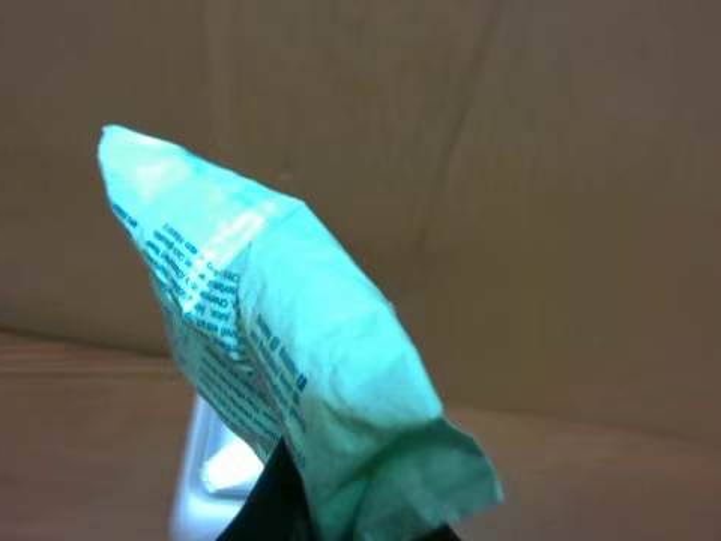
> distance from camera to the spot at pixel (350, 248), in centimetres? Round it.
About 36 cm.
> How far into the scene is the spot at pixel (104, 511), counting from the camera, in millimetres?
It's 63 mm away.
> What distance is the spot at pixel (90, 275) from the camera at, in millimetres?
About 410 mm from the camera.
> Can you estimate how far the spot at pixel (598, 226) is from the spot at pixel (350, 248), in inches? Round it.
Close to 7 in.
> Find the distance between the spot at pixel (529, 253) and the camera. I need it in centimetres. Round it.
Its depth is about 34 cm.
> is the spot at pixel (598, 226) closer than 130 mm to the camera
No
